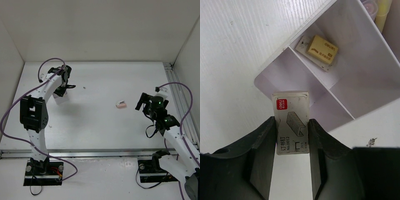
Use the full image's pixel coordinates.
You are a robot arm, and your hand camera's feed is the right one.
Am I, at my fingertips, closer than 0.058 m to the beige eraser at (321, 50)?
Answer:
no
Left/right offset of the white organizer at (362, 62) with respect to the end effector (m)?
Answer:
0.072 m to the right
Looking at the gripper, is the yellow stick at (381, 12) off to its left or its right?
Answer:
right
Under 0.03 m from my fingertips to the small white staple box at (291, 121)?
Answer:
yes
